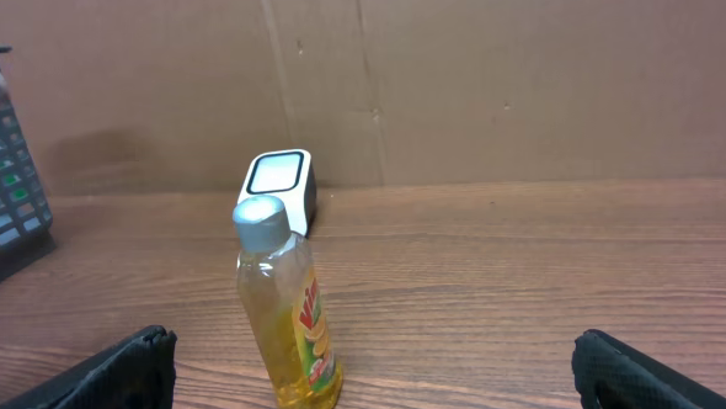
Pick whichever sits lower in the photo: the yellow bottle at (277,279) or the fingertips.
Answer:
The fingertips.
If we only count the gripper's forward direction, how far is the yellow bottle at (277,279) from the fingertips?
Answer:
~12.6 cm.
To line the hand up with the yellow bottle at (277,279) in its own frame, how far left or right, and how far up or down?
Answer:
6.5 cm to the left; 7.0 cm down.
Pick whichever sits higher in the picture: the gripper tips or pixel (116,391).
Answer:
The gripper tips.
